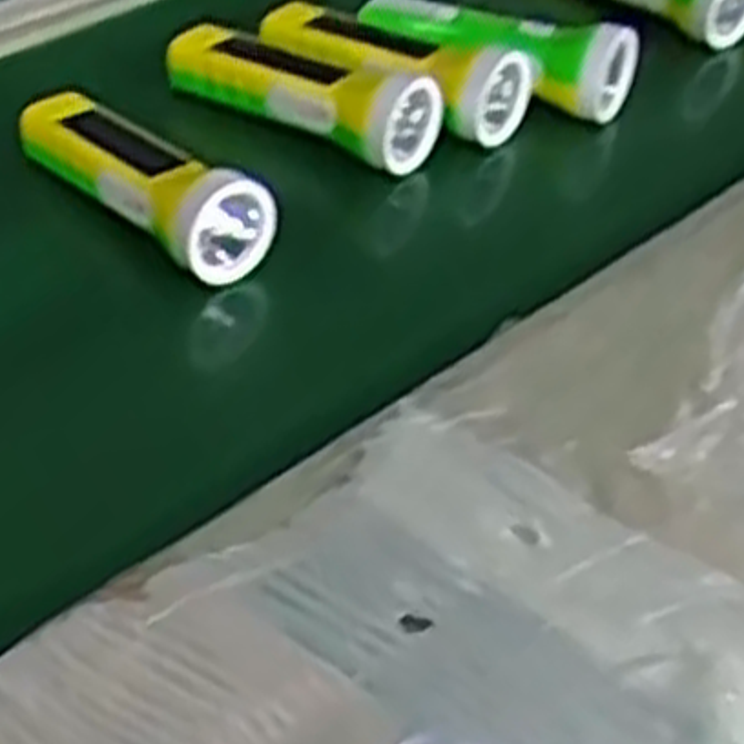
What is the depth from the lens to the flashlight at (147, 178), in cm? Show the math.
Opposite edges: (32, 101), (260, 265)
Real size across the line of sight ≈ 13.2 cm
Size in the image = √((260 - 32)² + (265 - 101)²) = 281 px
Focal length ≈ 1410 px
Depth = focal length × real size / size in the image = 1410 × 13.2 / 281 = 66.2 cm
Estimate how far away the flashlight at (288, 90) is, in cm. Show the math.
Opposite edges: (166, 66), (441, 133)
Real size across the line of sight ≈ 14.2 cm
Size in the image = √((441 - 166)² + (133 - 66)²) = 283 px
Depth = focal length × real size / size in the image = 1410 × 14.2 / 283 = 70.7 cm
